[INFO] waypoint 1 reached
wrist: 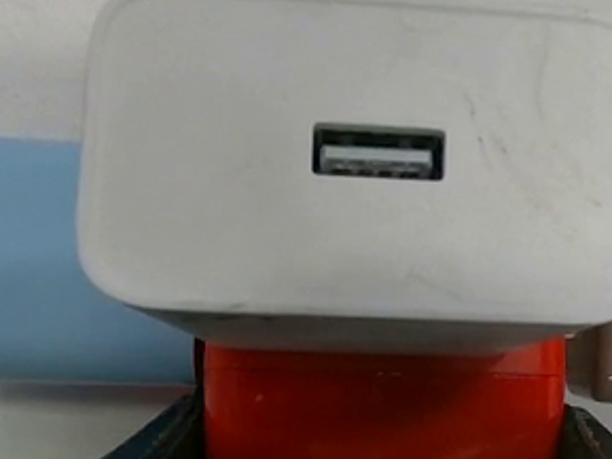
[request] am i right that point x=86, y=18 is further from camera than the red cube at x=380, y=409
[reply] Yes.
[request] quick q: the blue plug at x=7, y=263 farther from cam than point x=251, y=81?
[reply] Yes.
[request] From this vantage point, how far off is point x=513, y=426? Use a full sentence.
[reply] Looking through the camera, point x=513, y=426 is about 12.9 cm away.
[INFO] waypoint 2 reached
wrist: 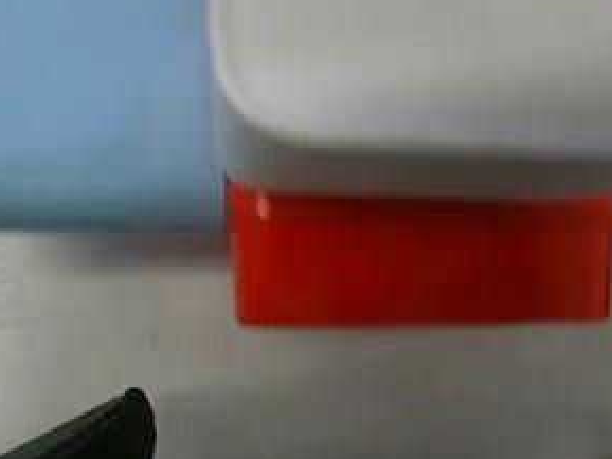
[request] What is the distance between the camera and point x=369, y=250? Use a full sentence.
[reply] The camera is separated from point x=369, y=250 by 12.8 cm.
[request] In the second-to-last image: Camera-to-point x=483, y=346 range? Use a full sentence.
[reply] The z-distance from the camera to point x=483, y=346 is 10.5 cm.
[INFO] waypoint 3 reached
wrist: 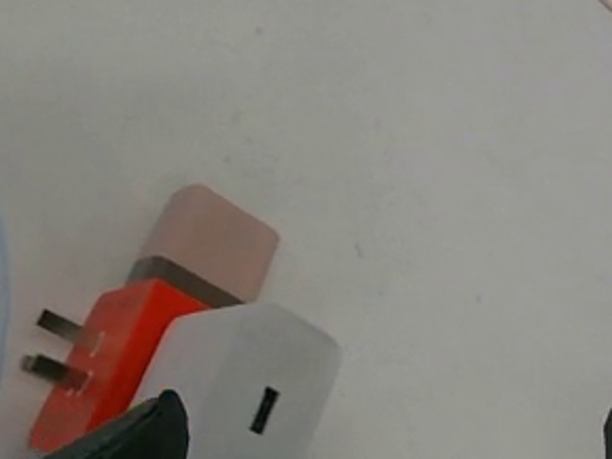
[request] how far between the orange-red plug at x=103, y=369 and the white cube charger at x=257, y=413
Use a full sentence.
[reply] Measured point to point, the orange-red plug at x=103, y=369 and the white cube charger at x=257, y=413 are 7.3 cm apart.
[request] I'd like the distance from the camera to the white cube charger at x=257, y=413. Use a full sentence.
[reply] The white cube charger at x=257, y=413 is at a depth of 21.6 cm.
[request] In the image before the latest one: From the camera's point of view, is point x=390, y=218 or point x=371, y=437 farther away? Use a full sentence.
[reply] Comparing point x=390, y=218 and point x=371, y=437, the more distant object is point x=371, y=437.
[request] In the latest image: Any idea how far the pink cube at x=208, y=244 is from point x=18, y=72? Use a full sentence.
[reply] Measured in 3D, the distance from the pink cube at x=208, y=244 to point x=18, y=72 is 9.1 cm.
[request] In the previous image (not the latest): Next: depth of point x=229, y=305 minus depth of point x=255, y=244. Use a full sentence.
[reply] Point x=229, y=305 is farther from the camera than point x=255, y=244 by 5.0 cm.
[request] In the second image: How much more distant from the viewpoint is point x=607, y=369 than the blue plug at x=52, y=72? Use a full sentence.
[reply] Relative to the camera, point x=607, y=369 is deeper than the blue plug at x=52, y=72 by 6.3 cm.
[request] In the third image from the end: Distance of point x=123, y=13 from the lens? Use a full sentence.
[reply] Seen from the camera, point x=123, y=13 lies at a depth of 8.3 cm.
